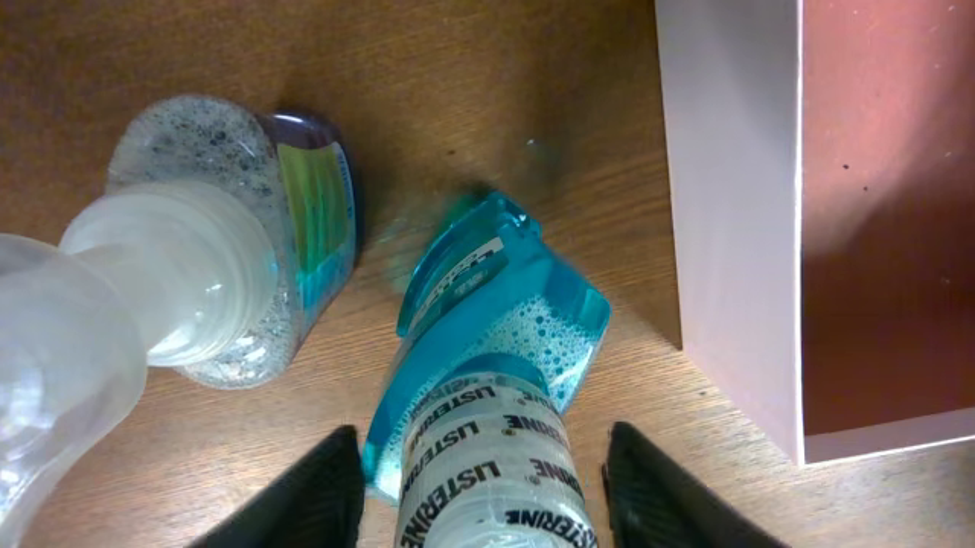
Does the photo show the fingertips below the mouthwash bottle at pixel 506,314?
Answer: Yes.
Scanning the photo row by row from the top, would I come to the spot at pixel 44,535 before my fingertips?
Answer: No.
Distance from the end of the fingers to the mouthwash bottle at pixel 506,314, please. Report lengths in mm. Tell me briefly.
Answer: The distance separating the mouthwash bottle at pixel 506,314 from the fingertips is 31 millimeters.
